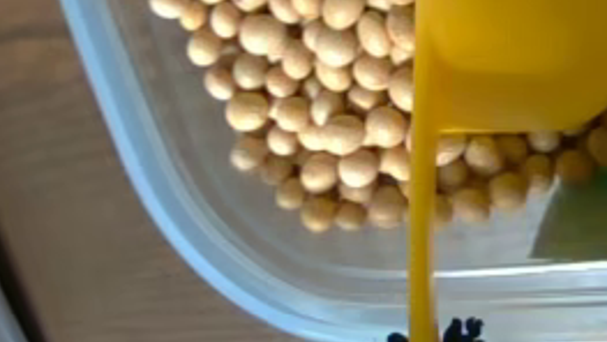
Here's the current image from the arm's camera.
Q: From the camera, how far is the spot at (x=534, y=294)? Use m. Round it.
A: Depth: 0.11 m.
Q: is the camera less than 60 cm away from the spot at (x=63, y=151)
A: Yes
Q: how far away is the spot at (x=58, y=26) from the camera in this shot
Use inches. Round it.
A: Its depth is about 9 in.
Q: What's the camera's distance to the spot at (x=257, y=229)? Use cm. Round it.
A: The depth is 13 cm.
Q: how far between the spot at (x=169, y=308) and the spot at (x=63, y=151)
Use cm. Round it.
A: Around 6 cm, point to point.
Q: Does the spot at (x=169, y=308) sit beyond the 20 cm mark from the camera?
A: Yes
